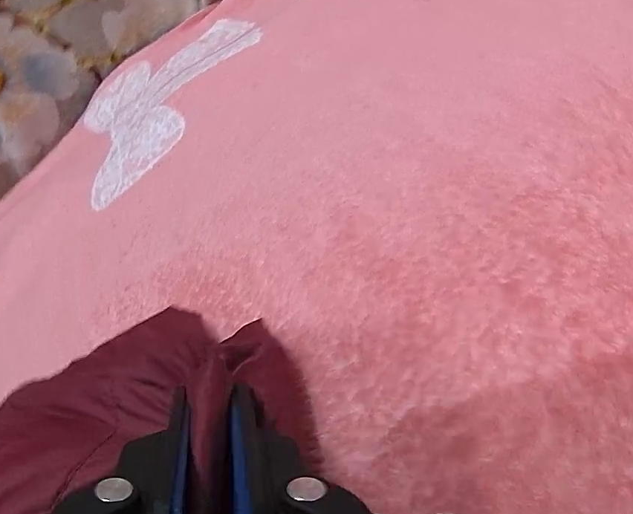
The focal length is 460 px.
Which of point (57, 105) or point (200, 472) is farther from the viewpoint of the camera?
point (57, 105)

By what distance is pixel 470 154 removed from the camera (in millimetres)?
159

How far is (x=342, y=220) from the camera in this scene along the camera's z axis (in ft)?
0.571

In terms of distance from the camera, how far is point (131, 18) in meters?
0.502

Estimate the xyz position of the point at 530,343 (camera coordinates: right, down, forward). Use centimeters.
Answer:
(5.4, 2.0, 10.5)

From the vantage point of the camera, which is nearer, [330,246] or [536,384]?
[536,384]

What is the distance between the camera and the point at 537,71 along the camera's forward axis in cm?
16.5

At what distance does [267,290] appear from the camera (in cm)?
17.3

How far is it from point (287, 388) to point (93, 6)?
0.546m

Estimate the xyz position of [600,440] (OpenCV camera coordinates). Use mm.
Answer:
(64, 37, 81)

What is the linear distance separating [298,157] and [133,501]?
7.07 inches

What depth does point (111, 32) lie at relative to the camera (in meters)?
0.498

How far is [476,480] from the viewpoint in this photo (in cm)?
9.1

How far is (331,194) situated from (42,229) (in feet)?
1.072

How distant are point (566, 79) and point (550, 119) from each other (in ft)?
0.083

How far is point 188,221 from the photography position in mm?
245

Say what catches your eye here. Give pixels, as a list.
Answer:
- jacket (67, 420)

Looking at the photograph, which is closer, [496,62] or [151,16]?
[496,62]
